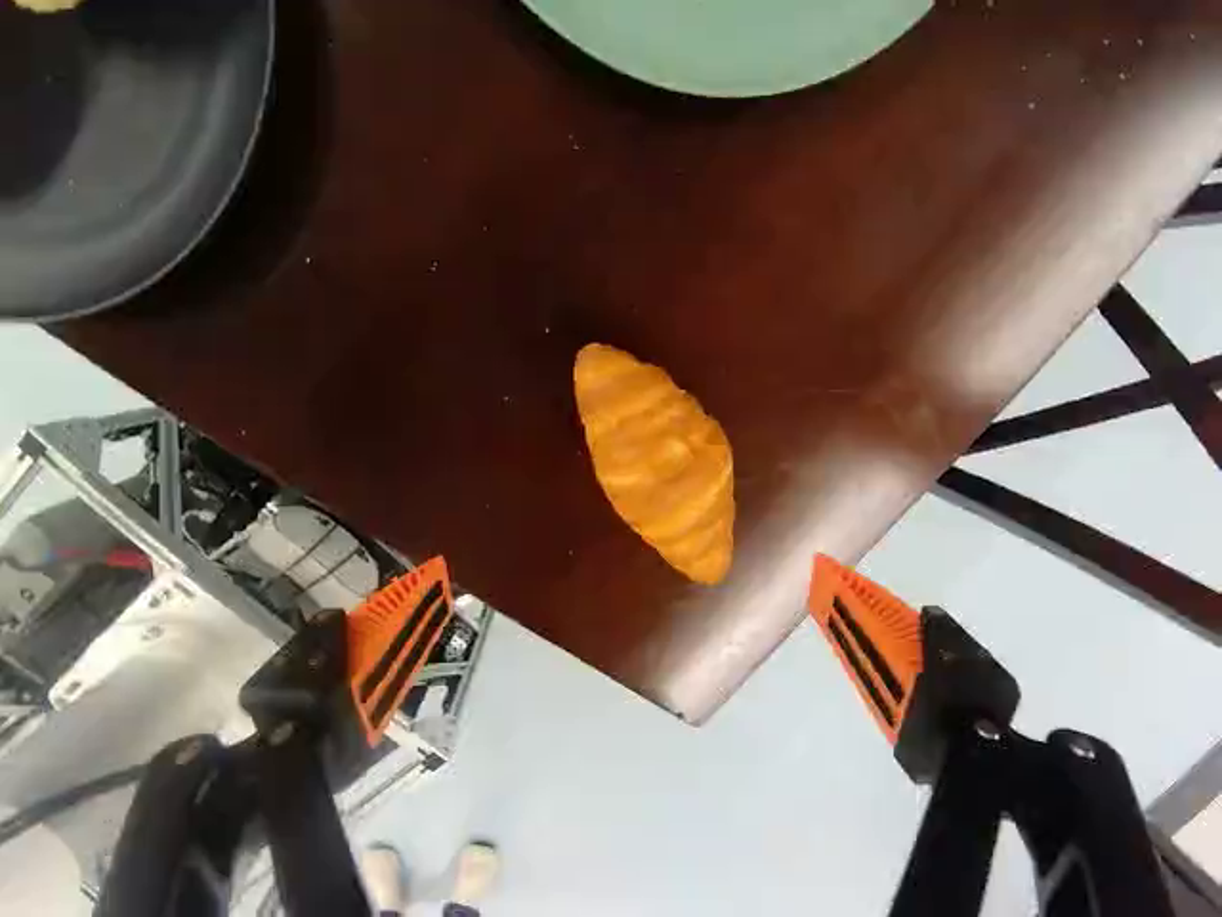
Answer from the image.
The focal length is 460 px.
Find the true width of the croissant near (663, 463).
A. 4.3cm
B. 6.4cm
B. 6.4cm

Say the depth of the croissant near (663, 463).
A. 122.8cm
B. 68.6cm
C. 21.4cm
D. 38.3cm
C. 21.4cm

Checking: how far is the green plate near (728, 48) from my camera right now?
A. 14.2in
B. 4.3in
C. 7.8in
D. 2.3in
C. 7.8in

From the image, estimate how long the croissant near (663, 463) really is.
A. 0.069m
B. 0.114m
B. 0.114m

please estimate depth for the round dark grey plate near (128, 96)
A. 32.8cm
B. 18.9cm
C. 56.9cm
B. 18.9cm

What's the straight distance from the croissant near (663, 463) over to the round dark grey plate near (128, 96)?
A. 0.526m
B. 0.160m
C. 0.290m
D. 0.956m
C. 0.290m

